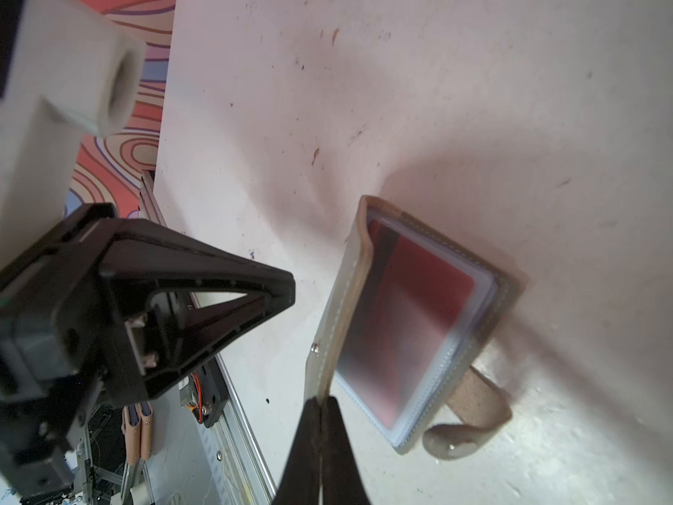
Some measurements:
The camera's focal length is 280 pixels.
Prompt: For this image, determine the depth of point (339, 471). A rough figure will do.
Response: 0.06 meters

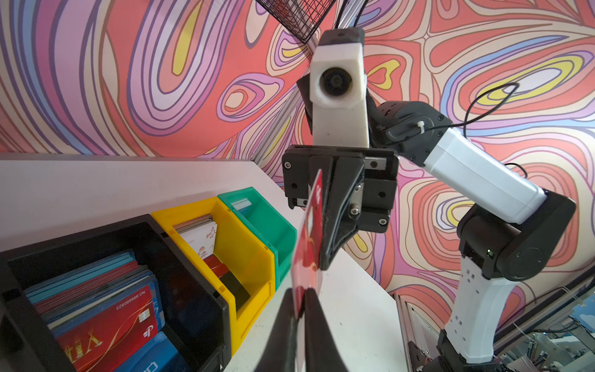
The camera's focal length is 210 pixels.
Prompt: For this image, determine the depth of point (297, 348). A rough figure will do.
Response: 0.07 meters

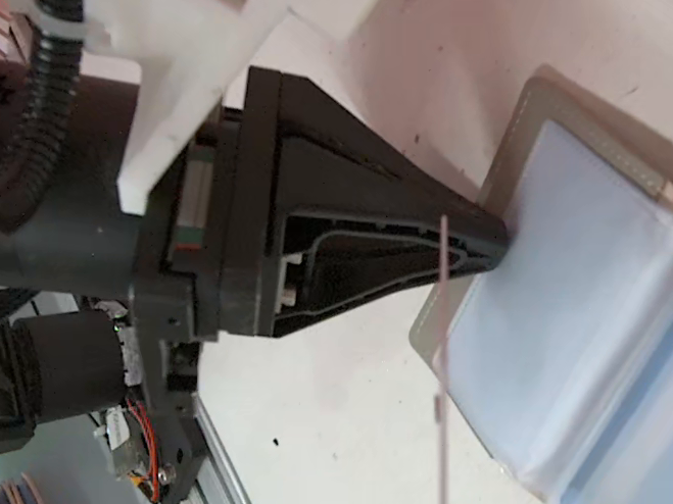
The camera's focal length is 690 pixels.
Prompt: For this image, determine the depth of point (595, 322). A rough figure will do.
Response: 0.19 meters

